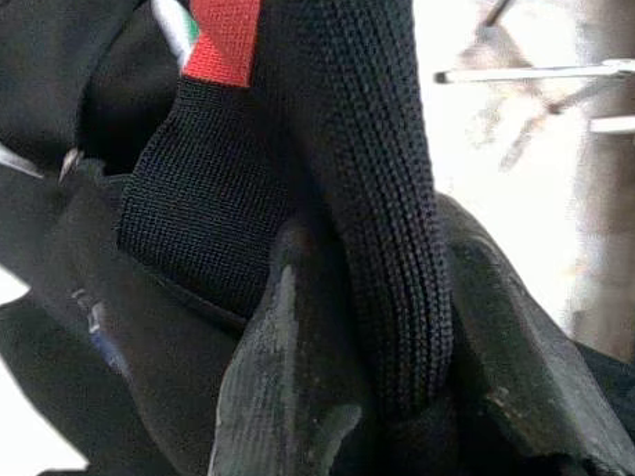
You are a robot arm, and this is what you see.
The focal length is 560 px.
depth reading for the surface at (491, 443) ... 55 millimeters
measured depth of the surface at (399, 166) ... 59 millimeters
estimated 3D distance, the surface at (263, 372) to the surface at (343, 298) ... 14 millimeters
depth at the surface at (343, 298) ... 65 millimeters
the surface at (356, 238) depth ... 61 millimeters
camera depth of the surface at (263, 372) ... 57 millimeters
